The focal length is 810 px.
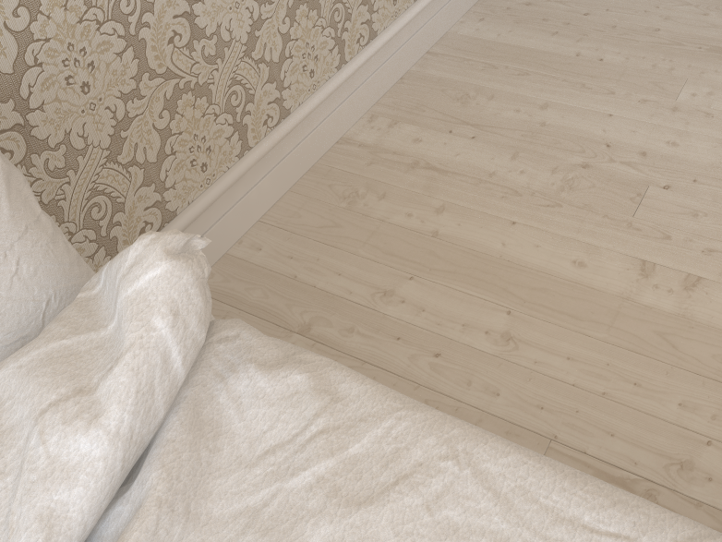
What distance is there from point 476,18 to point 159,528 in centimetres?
193

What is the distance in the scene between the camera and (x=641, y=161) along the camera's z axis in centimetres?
176

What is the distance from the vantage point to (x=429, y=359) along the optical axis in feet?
4.71

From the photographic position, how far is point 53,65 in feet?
3.92

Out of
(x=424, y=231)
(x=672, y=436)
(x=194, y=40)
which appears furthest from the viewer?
(x=424, y=231)

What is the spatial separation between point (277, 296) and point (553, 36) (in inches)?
45.1

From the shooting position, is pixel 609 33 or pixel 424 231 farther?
pixel 609 33

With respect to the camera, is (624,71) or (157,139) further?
(624,71)

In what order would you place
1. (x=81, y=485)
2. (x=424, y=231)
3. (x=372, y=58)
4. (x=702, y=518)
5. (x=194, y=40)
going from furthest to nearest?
(x=372, y=58) → (x=424, y=231) → (x=194, y=40) → (x=702, y=518) → (x=81, y=485)

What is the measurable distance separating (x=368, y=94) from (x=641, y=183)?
0.69 m

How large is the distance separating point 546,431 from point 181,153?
0.80m

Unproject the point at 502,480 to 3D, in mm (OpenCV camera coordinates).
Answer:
(123, 180, 722)

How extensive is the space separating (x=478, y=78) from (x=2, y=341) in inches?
59.9

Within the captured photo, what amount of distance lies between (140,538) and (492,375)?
833 millimetres

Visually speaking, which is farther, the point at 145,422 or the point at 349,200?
the point at 349,200

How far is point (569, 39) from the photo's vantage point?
216 centimetres

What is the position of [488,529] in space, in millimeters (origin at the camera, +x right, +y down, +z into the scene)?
(105, 211, 692)

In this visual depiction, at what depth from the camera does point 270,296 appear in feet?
5.21

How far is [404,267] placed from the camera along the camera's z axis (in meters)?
1.61

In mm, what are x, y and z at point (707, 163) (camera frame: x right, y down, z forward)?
(748, -230, 1728)

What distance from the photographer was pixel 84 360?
29.2 inches

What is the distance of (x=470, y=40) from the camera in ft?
7.26

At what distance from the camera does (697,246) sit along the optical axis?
1.56 meters
